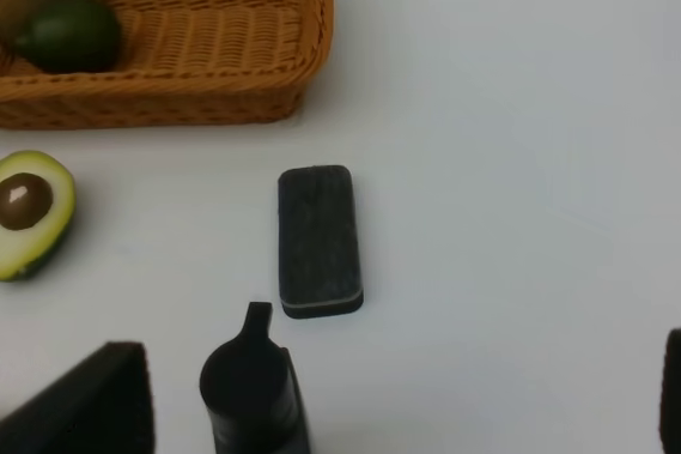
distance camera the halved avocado 44.6 centimeters
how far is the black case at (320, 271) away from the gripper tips 31.5 centimeters
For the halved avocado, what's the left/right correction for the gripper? 21.4 centimeters left
